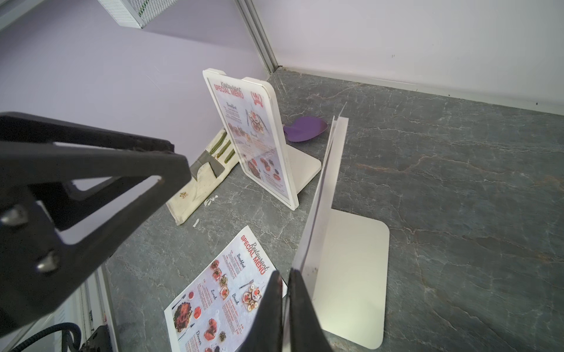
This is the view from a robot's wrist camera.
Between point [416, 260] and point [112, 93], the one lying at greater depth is point [112, 93].
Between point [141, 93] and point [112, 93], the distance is 5.2 centimetres.
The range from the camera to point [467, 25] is 29.8 centimetres.
